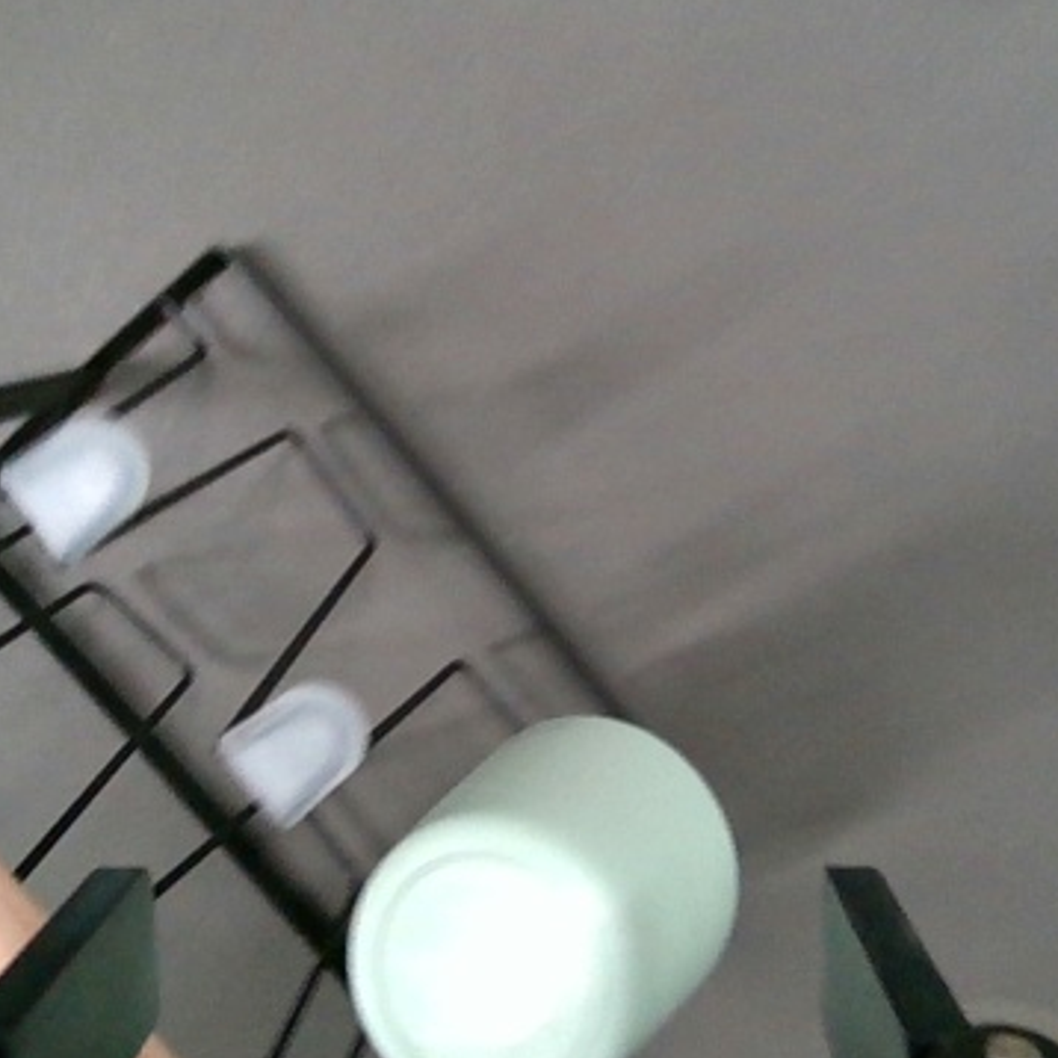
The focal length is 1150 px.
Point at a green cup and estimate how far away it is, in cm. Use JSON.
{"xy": [539, 917], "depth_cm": 21.2}
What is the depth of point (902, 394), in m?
0.337
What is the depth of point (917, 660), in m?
0.353
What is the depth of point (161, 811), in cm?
38.1
